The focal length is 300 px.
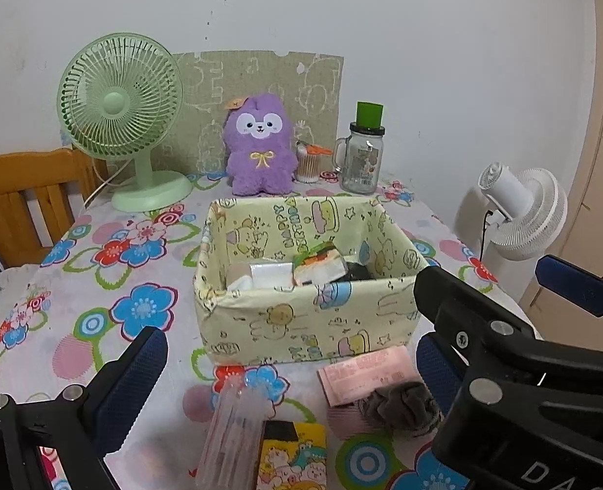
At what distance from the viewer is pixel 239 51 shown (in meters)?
0.53

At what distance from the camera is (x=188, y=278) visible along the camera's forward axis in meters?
0.36

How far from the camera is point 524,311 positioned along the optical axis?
3.730ft

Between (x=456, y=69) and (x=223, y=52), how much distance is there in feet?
1.91

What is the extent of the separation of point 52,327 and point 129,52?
0.39m

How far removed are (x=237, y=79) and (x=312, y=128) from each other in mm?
206

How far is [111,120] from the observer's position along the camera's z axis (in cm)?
36.2

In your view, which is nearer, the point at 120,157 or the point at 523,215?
the point at 120,157

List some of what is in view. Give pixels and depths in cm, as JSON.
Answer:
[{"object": "flower-print table", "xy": [130, 274], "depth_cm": 35.5}, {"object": "yellow cartoon-print fabric box", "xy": [306, 322], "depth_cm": 23.0}]

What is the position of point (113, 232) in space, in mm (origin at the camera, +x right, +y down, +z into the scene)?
(-316, -22, 436)

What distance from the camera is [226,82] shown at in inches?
22.34

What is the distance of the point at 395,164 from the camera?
0.74 metres

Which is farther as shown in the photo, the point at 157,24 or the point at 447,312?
the point at 157,24

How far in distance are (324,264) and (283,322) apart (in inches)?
3.71

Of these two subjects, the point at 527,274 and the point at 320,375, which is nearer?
the point at 320,375

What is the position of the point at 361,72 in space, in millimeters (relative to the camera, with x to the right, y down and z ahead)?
(140, -395, 602)

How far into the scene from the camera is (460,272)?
0.41m

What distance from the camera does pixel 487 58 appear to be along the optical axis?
0.60 meters
